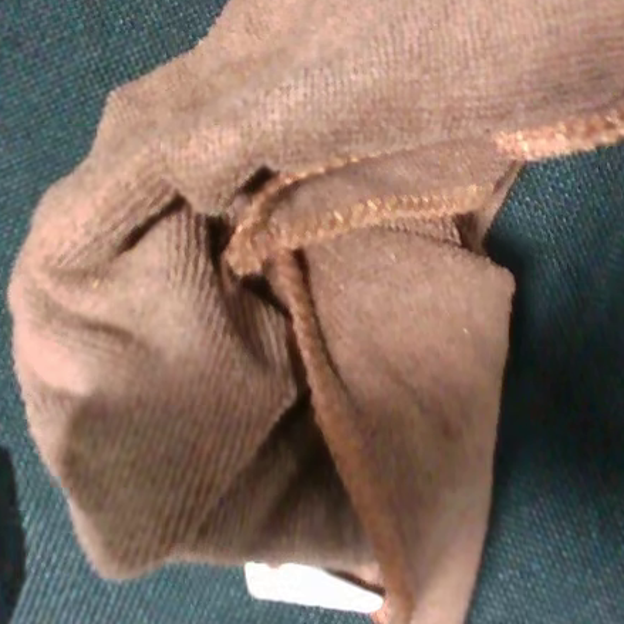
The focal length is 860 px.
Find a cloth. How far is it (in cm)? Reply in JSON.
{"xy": [262, 319], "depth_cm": 16.0}
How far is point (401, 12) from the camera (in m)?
0.147
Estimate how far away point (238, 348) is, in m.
0.151
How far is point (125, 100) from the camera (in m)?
0.172
